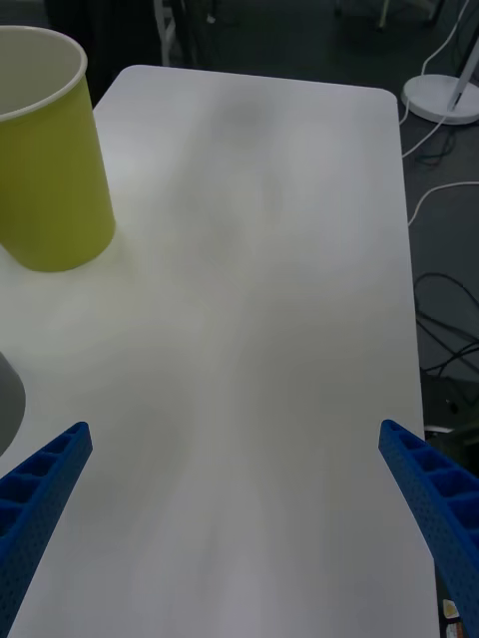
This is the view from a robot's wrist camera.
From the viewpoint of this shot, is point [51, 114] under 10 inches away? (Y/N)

N

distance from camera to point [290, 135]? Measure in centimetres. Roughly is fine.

~74 centimetres

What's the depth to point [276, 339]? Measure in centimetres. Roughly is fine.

~49 centimetres

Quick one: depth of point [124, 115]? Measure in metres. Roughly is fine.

~0.77 metres

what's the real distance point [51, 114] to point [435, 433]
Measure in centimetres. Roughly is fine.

~84 centimetres

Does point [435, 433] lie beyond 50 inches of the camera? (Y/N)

N

